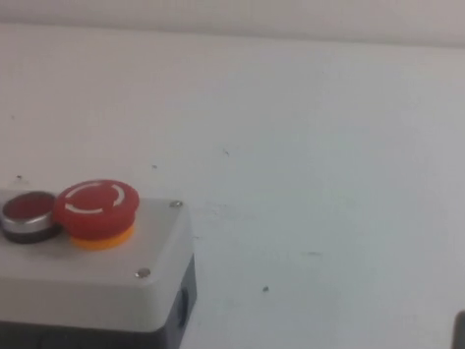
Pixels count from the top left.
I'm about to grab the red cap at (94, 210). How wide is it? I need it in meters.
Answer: 0.035
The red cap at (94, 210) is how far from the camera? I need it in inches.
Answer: 10.5
